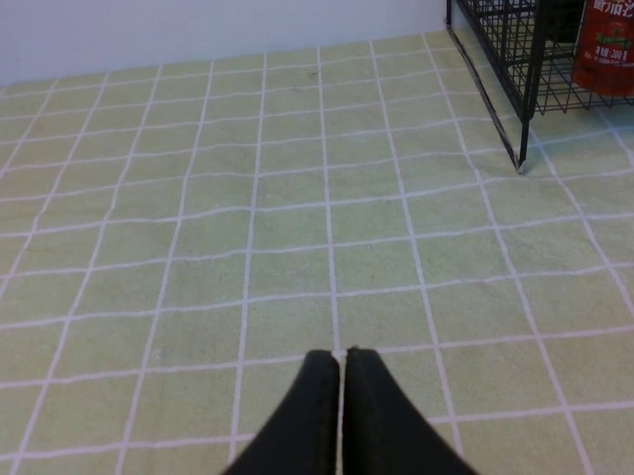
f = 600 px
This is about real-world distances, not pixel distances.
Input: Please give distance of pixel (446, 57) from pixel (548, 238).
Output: 234 millimetres.
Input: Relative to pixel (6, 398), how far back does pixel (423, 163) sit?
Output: 109 millimetres.
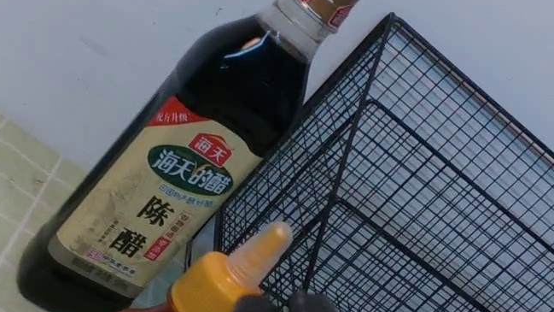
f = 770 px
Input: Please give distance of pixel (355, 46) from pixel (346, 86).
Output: 30 millimetres.
